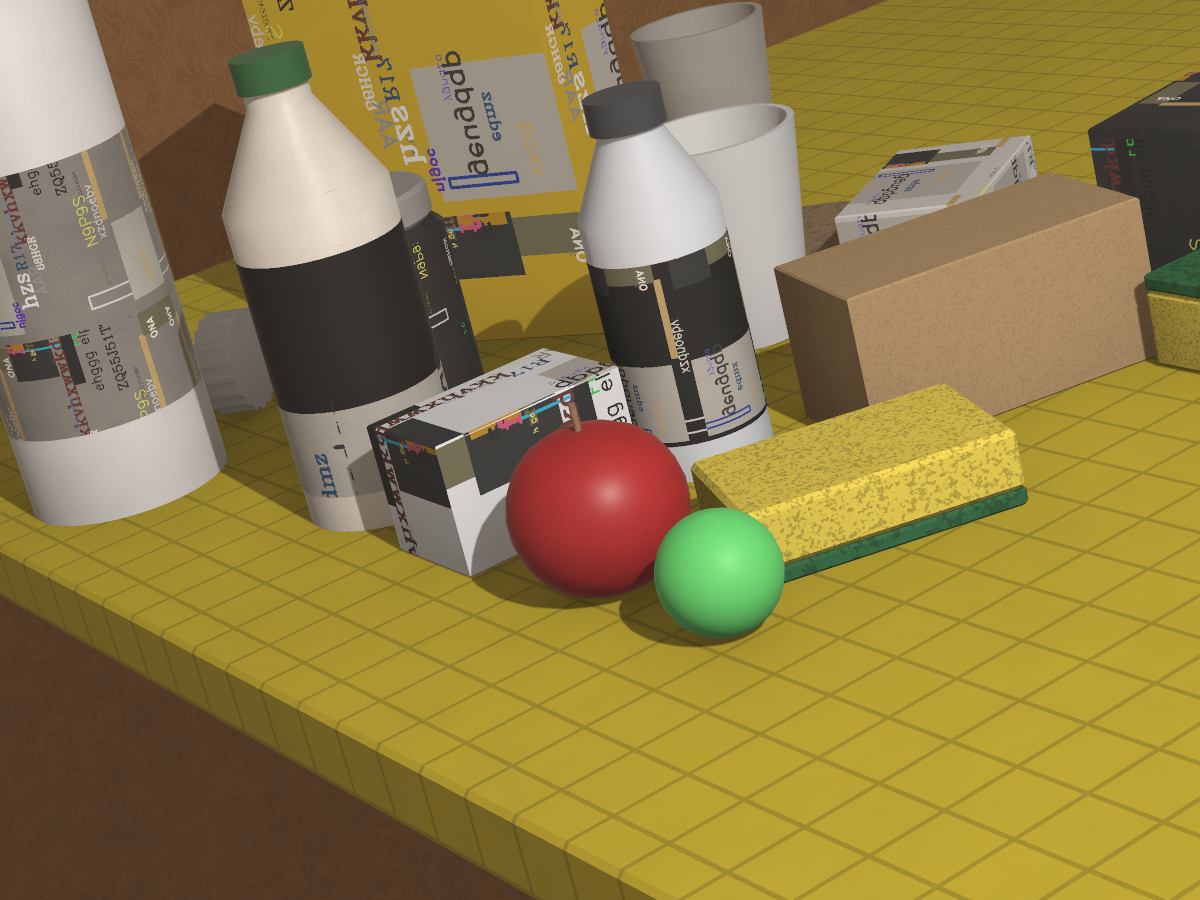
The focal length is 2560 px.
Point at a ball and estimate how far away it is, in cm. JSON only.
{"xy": [719, 573], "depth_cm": 81.5}
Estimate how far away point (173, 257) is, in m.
1.504
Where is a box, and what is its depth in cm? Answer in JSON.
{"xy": [478, 451], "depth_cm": 93.3}
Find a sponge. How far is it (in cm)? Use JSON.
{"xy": [870, 478], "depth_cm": 86.7}
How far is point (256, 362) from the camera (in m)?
1.191
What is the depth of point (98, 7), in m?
1.453
